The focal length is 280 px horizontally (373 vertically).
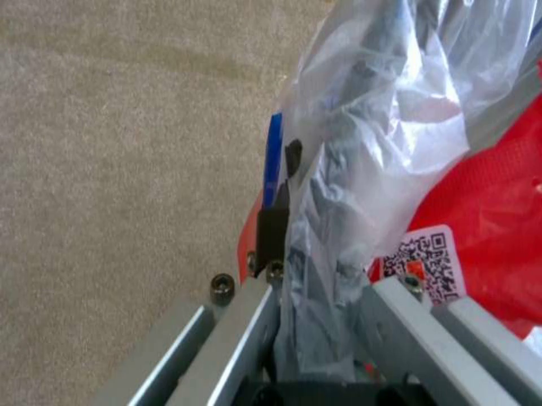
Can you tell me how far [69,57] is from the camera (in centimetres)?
41.8

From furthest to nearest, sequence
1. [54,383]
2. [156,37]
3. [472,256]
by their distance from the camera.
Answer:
[156,37], [54,383], [472,256]

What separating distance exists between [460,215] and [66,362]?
0.398 metres

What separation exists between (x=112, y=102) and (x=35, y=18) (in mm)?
137

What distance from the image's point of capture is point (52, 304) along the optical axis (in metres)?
0.325

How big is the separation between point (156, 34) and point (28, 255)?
0.335m

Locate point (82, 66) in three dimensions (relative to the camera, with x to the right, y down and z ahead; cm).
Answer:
(-29.1, -15.9, 42.4)

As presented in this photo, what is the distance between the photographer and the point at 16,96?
0.372 meters

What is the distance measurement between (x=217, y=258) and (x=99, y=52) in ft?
1.035

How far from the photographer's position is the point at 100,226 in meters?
0.371

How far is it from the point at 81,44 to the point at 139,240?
0.258m

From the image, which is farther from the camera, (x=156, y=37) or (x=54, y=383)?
(x=156, y=37)

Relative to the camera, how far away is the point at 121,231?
0.381 meters

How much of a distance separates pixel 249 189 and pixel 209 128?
0.361ft

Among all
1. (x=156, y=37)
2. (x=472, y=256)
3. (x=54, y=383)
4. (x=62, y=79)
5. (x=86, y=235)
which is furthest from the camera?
(x=156, y=37)

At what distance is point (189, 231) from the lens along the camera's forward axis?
16.57 inches

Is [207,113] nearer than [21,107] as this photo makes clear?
No

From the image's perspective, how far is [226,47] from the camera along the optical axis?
1.869ft

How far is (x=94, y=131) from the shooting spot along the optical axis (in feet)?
1.331

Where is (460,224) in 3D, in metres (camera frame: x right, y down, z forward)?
(0.096, 0.008, 0.138)

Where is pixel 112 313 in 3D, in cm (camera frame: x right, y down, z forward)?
(-20.0, 10.6, 34.7)

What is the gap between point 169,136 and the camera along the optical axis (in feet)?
1.493

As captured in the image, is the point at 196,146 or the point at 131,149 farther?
the point at 196,146
